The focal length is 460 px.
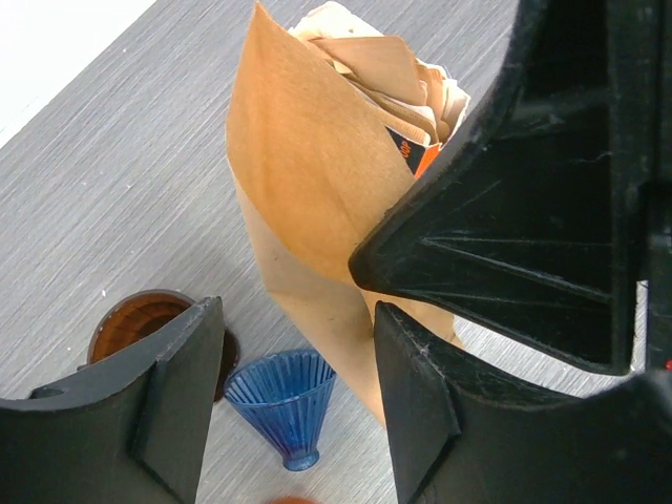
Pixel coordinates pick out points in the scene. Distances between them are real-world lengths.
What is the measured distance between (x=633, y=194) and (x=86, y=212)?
48.4 cm

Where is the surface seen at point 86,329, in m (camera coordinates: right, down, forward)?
(-0.243, 0.075, 0.423)

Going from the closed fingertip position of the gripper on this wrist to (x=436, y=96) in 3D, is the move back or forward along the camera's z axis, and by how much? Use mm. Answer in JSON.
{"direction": "forward", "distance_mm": 165}

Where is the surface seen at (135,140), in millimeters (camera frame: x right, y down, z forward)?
(-212, -119, 466)

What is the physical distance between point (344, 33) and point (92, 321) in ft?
1.134

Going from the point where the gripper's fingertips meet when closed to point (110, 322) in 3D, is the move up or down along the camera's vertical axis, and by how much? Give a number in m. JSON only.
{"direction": "down", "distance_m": 0.037}

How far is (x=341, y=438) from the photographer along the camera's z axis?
395 millimetres

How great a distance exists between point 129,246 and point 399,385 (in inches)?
15.75

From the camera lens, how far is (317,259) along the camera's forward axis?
0.142 meters

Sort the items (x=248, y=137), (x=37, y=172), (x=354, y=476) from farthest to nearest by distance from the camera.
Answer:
(x=37, y=172), (x=354, y=476), (x=248, y=137)

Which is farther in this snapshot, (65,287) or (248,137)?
(65,287)

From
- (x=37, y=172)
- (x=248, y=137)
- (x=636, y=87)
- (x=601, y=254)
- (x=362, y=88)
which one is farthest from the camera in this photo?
(x=37, y=172)

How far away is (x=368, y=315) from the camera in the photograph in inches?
6.13

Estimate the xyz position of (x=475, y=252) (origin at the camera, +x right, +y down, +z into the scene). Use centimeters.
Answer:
(3.4, 0.0, 11.6)

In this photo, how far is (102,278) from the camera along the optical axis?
0.434m

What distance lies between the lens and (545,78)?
7.6 centimetres

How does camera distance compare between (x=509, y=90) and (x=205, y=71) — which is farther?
(x=205, y=71)

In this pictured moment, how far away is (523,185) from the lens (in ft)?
0.322

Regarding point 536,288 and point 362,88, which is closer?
point 536,288

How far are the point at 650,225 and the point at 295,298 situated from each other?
0.105 metres

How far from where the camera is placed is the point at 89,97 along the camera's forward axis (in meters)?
0.480

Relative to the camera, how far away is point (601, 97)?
7.4cm

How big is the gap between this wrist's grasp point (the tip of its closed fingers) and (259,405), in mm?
222

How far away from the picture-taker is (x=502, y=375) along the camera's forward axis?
8.7 cm

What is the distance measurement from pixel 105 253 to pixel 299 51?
0.397 m

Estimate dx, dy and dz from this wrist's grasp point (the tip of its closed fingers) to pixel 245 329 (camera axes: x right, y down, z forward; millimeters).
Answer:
(-72, 53, 270)

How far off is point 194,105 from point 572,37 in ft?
1.507
